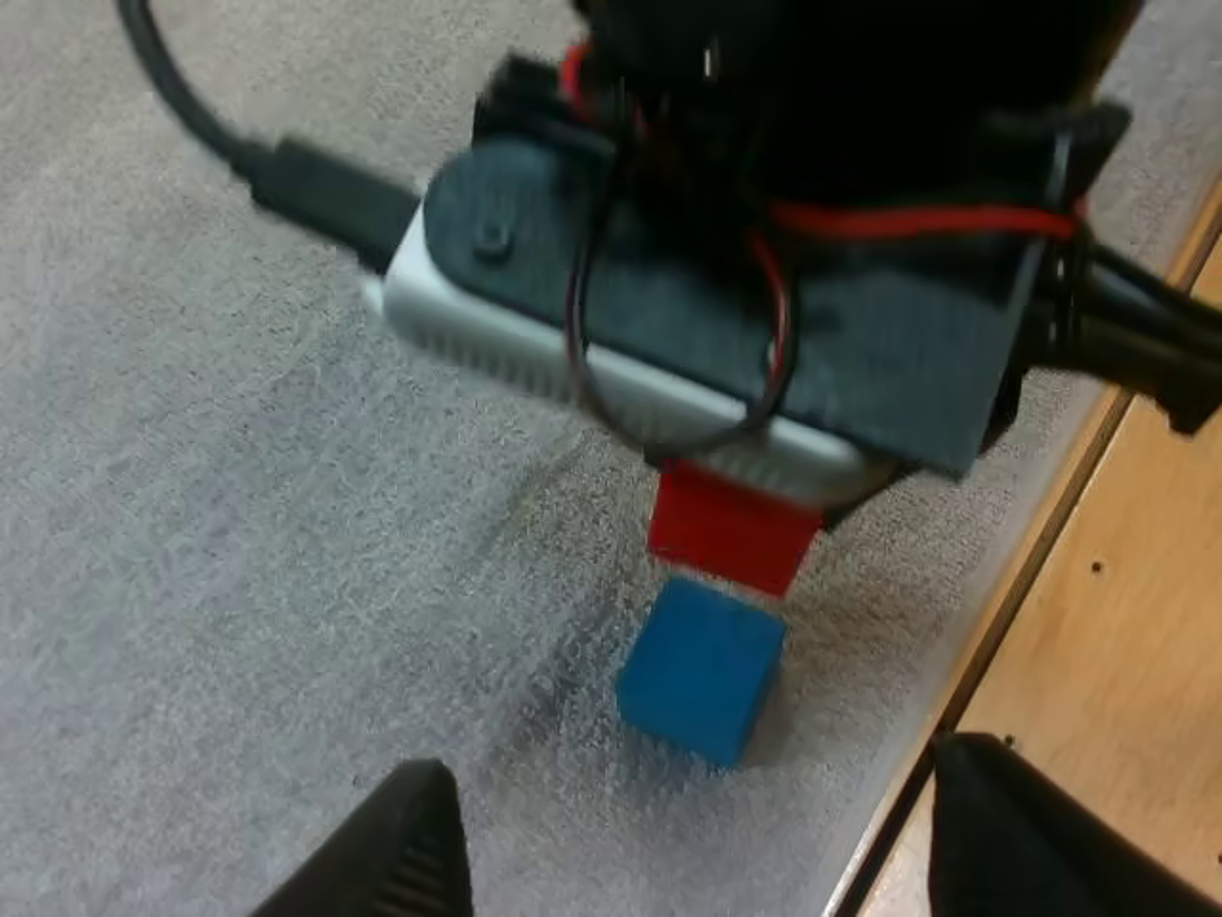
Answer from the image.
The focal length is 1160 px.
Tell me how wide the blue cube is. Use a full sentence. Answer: The breadth of the blue cube is about 0.041 metres.
